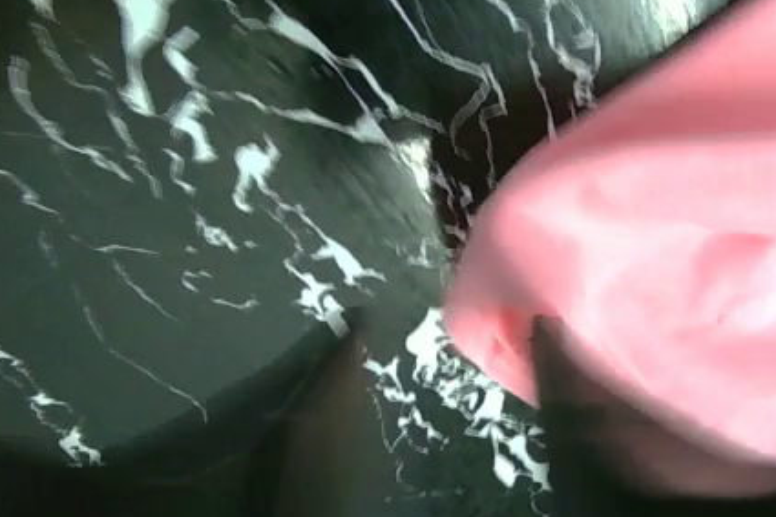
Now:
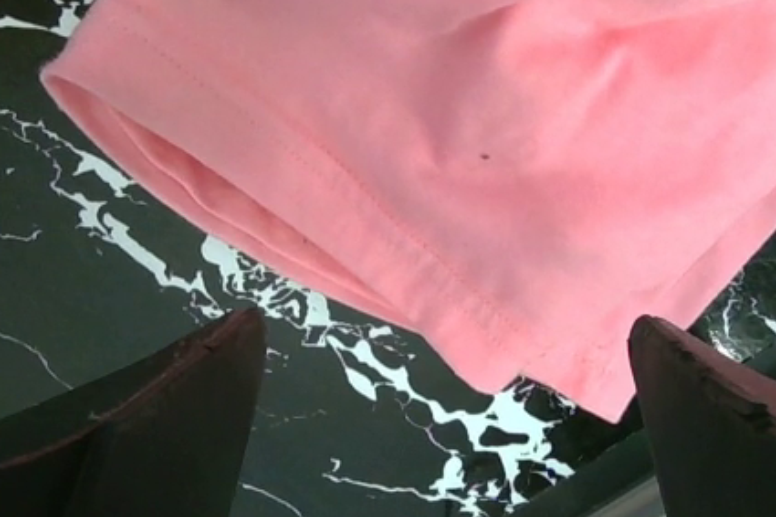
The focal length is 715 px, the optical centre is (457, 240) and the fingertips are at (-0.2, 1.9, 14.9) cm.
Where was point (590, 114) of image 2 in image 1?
out of view
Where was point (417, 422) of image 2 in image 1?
[539, 510]
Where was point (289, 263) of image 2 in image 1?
[496, 366]
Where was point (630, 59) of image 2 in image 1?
out of view
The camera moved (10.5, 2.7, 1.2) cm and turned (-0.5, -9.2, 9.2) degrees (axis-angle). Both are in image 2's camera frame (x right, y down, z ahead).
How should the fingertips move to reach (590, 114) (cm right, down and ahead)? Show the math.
In image 1: out of view, so can't triangulate
Depth ≈ 18.0 cm
Right of the camera = (x - centre x) × depth / focal length = (590 - 457) × 18.0 / 715 = 3.3 cm
Down from the camera = (y - centre y) × depth / focal length = (114 - 240) × 18.0 / 715 = -3.2 cm
Offset = (right, down, depth) - fingertips = (3.3, -3.2, 18.0) - (-0.2, 1.9, 14.9) = (3.5, -5.1, 3.1) cm
Would the fingertips close on that exact spot? no
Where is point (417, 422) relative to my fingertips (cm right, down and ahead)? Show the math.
In image 1: (539, 510)
Lens distortion: small
Without the rotation = (539, 510) rotated by (0.5, 9.2, -9.2) degrees = (701, 486)
Disparity in x = 701 - 417 = 284 px
Pixels from centre = 701 - 457 = 244 px
Depth = (focal length × move right - pixels from centre × move ahead) / disparity = (715 × 10.5 - 244 × 1.2) / 284 = (7507.5 - 292.8) / 284 = 7214.7 / 284 = 25.4 cm
Right of the camera = (x - centre x) × depth / focal length = (417 - 457) × 25.4 / 715 = -1.4 cm
Down from the camera = (y - centre y) × depth / focal length = (422 - 240) × 25.4 / 715 = 6.5 cm
Offset = (right, down, depth) - fingertips = (-1.4, 6.5, 25.4) - (-0.2, 1.9, 14.9) = (-1.2, 4.6, 10.5) cm
Would the fingertips close on that exact spot? no
